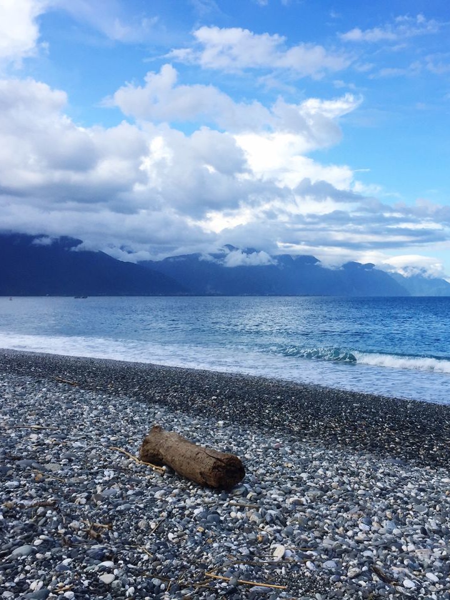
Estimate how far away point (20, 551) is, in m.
5.99
